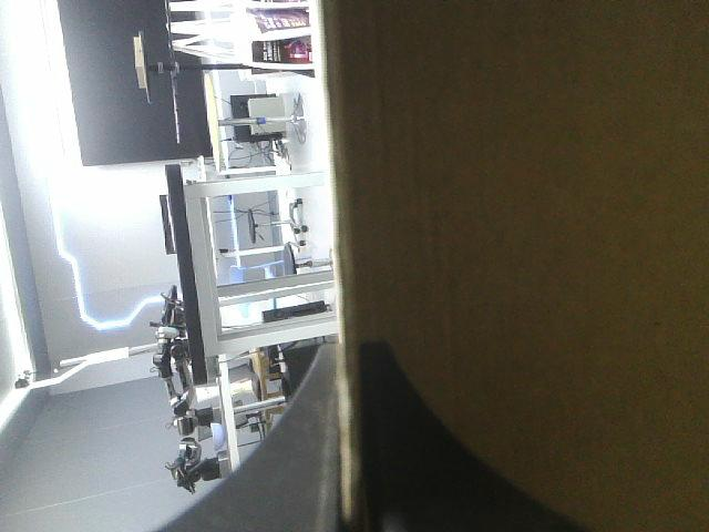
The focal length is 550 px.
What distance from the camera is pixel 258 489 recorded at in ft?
0.221

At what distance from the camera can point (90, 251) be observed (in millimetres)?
4306

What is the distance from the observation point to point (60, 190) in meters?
4.192

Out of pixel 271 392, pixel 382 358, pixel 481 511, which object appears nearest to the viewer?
pixel 481 511

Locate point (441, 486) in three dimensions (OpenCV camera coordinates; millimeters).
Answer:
(11, 30, 67)

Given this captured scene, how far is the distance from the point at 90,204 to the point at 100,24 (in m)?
1.318

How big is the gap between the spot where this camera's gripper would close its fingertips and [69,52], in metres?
4.537

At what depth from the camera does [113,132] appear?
13.577 ft

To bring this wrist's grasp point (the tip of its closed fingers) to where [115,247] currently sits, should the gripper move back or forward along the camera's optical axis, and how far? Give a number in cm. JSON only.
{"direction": "forward", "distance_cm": 421.9}

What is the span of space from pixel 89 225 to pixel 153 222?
46.9cm

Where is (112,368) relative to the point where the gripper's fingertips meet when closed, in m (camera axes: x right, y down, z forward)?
(-2.062, 1.098, 4.670)

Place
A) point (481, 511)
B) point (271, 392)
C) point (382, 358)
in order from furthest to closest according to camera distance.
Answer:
point (271, 392) > point (382, 358) > point (481, 511)

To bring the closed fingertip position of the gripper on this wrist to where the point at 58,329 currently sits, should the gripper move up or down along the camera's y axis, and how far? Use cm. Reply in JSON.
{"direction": "down", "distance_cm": 68.8}

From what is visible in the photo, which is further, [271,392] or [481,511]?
[271,392]

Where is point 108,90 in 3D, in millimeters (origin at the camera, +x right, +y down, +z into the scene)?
(-1778, -1089, 4060)

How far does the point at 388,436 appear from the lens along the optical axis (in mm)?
80

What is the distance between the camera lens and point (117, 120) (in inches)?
162.45

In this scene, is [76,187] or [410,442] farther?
[76,187]

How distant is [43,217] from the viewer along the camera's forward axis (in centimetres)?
420.3

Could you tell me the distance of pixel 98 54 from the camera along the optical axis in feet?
13.096

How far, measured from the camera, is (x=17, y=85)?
157.57 inches

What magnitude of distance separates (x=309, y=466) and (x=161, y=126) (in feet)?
14.630

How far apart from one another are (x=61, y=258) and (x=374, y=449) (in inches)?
187.24

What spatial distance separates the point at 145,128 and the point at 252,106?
101.0 centimetres

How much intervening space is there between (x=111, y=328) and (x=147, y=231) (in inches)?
33.14

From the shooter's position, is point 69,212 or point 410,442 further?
point 69,212

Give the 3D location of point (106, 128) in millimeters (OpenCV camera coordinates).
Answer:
(-1815, -825, 4123)
